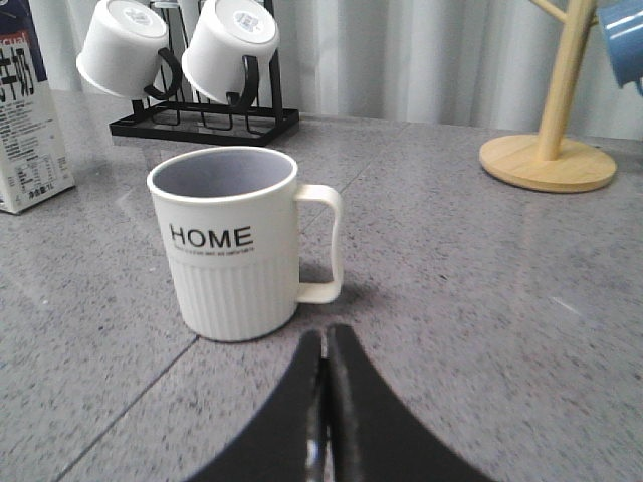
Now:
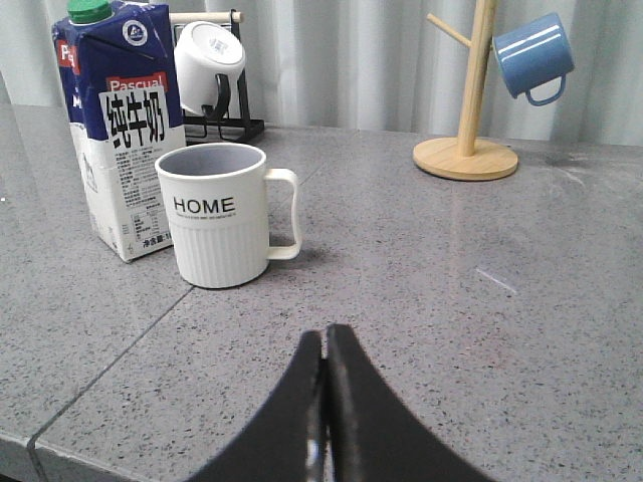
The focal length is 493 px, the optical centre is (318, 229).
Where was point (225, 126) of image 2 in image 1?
[253, 116]
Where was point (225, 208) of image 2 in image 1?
[239, 241]
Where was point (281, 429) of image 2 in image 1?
on the gripper
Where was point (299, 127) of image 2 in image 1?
[340, 118]
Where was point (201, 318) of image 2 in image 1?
[204, 389]
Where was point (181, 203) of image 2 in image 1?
[179, 233]
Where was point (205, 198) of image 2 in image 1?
[212, 228]
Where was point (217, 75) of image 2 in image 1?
[244, 57]
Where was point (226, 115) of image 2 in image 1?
[255, 104]
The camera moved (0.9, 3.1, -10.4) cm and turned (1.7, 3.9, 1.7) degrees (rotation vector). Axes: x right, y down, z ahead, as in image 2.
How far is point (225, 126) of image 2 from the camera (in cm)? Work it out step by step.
In image 1: (253, 116)
Lens distortion: small
With the camera's turn undone = (253, 116) rotated by (-1.7, -3.9, -1.7) degrees = (216, 133)
Disparity in x = 216 − 225 = -9 px, too small to triangulate
Depth by eye ≈ 80.4 cm
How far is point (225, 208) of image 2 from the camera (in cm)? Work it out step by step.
In image 1: (239, 241)
Lens distortion: small
With the camera's turn undone = (239, 241) rotated by (-1.7, -3.9, -1.7) degrees = (205, 259)
Disparity in y = 259 − 208 = 51 px
Pixels from centre = 259 − 229 = 30 px
Depth = (focal length × move down − pixels from centre × move ahead) ÷ disparity = (493 × 3.1 − 30 × (-10.4)) ÷ 51 = (1528.3 − (-312)) ÷ 51 = 1840.3 ÷ 51 = 36.1 cm
